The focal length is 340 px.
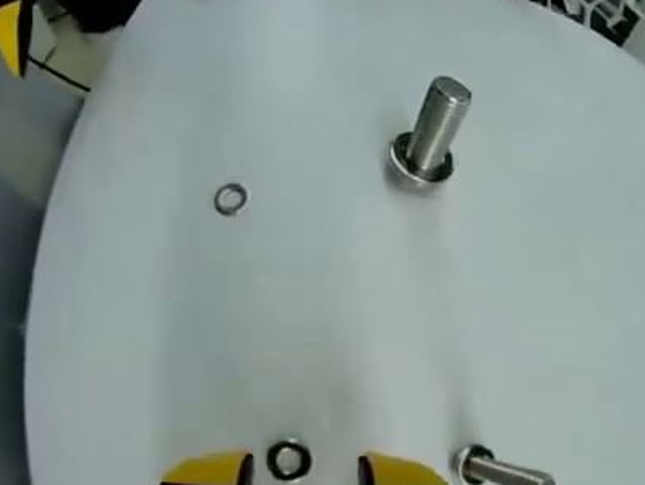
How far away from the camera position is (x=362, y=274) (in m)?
0.16

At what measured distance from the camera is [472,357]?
0.480ft

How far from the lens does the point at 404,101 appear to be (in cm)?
22.1

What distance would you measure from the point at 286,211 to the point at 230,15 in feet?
0.79

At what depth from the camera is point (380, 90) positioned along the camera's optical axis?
22.4 centimetres

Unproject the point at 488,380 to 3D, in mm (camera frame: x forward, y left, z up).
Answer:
(142, -81, -61)

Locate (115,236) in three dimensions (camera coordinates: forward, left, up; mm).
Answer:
(164, 111, 8)

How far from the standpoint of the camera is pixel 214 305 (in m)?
0.15

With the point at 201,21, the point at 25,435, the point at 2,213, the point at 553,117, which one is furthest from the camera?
the point at 201,21

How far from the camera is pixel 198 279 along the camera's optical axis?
0.510ft

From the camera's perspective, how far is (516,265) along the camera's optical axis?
0.17 metres

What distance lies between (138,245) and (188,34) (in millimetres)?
218

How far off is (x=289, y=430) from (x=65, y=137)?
0.865 ft

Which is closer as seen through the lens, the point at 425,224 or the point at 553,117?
the point at 425,224

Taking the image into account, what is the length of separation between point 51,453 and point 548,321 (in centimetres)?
27.5

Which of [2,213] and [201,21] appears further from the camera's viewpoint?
[201,21]

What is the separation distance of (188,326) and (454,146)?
0.19m

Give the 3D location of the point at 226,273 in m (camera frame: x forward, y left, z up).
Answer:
(0.158, 0.045, -0.014)

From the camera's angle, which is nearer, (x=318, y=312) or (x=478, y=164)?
(x=318, y=312)

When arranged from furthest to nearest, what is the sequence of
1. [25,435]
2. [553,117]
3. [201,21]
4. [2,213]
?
1. [201,21]
2. [553,117]
3. [2,213]
4. [25,435]

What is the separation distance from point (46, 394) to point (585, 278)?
0.32 metres

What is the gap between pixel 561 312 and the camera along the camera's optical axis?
6.31 inches

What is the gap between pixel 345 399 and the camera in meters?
0.14
